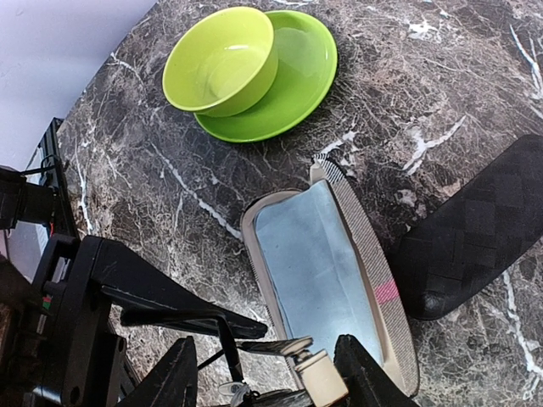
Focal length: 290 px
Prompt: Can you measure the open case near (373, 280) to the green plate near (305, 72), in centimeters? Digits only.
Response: 18.7

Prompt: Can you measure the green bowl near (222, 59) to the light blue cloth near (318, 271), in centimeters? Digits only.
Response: 22.1

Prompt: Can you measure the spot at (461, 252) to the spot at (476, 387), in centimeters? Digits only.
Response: 11.5

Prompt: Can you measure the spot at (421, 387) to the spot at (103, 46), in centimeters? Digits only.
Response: 64.9

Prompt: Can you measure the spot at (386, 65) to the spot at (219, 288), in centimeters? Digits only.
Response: 24.4

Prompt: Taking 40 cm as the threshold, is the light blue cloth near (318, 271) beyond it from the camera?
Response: Nope.

